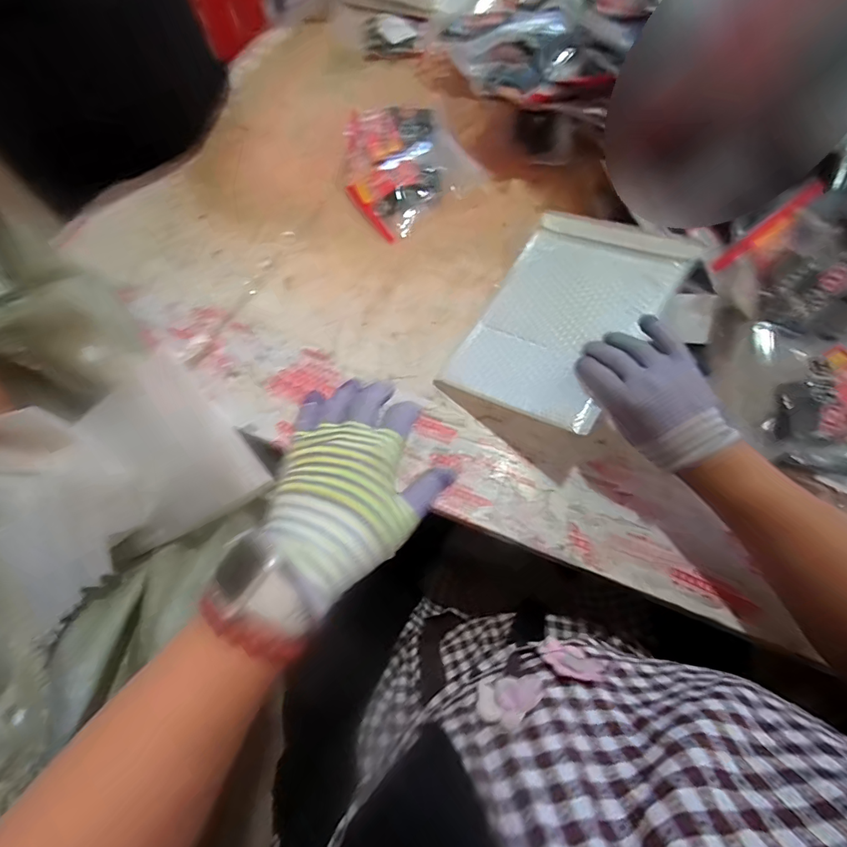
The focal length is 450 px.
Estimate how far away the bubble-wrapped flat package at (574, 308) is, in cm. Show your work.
Edge pixels: (633, 228), (516, 413)
Physical size ≈ 25.3 cm
Size in pixels = √((633 - 516)² + (413 - 228)²) = 219 px
Distance = focal length × physical size / size in pixels = 450 × 25.3 / 219 = 52.0 cm
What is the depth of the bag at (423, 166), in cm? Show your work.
Edge pixels: (355, 113), (428, 209)
Physical size ≈ 18.8 cm
Size in pixels = √((428 - 355)² + (209 - 113)²) = 121 px
Distance = focal length × physical size / size in pixels = 450 × 18.8 / 121 = 69.9 cm
